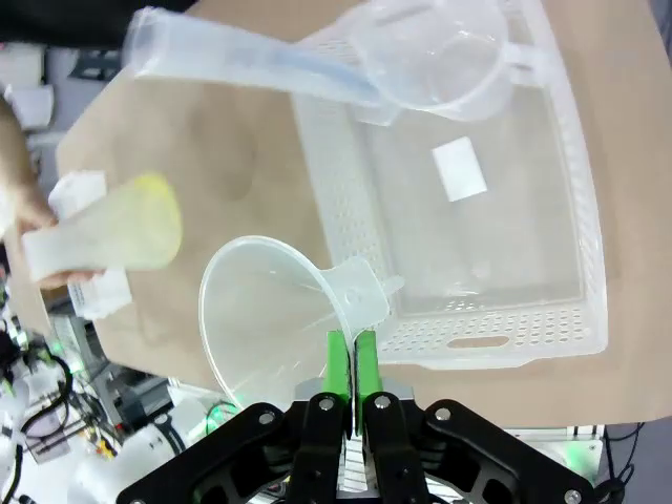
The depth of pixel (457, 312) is 35.7 cm.
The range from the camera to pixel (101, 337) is 88.3 cm.
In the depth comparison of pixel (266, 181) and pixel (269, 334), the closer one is pixel (269, 334).
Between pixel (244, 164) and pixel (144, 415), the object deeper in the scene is pixel (144, 415).
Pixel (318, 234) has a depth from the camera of 42.2 cm.
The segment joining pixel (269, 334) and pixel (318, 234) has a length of 23.3 cm.
